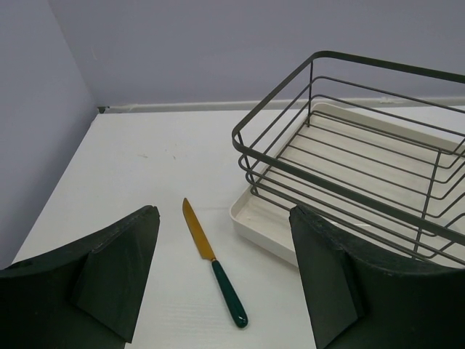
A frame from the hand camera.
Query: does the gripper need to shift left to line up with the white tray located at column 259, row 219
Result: No.
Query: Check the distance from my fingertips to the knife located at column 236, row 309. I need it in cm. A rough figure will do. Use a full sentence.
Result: The gap from the gripper tips to the knife located at column 236, row 309 is around 19 centimeters.
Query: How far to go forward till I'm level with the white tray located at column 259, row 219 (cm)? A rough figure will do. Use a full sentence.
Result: The white tray located at column 259, row 219 lies ahead of the gripper tips, along the gripper axis, by 10 centimeters.
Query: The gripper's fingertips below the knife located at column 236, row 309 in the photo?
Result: No.
